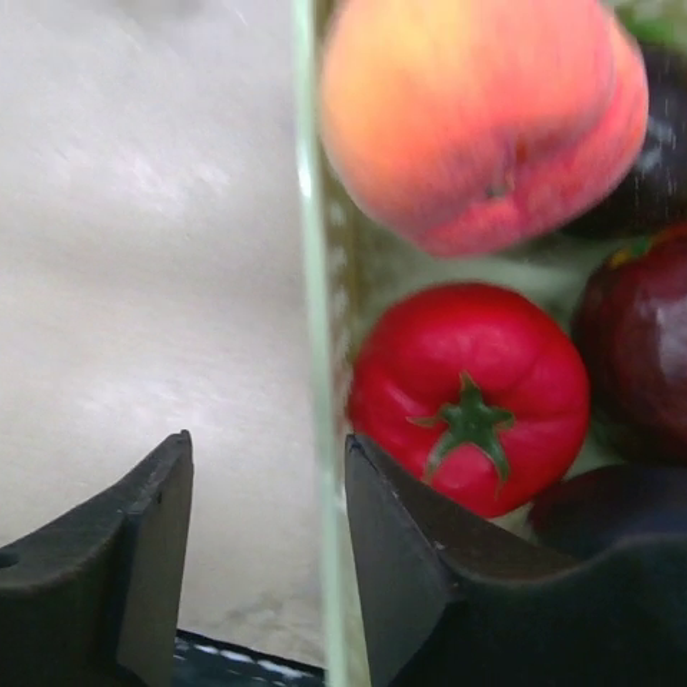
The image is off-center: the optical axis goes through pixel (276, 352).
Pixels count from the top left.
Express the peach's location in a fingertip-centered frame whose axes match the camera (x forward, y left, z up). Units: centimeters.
(-2.1, -4.5, 8.0)
